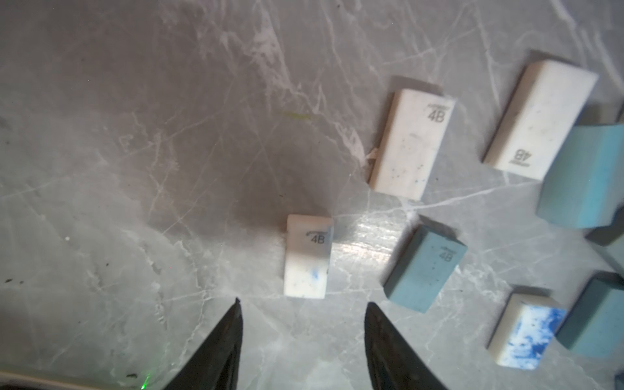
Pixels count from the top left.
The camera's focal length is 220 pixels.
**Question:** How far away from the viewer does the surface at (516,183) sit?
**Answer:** 11.3 cm

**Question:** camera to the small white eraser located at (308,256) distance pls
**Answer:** 11.7 cm

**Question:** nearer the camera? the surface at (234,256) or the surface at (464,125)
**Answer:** the surface at (464,125)

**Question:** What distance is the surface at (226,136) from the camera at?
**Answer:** 11.0 cm

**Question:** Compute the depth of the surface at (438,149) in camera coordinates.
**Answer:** 10.0 cm

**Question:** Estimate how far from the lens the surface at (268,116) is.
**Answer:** 10.7 cm

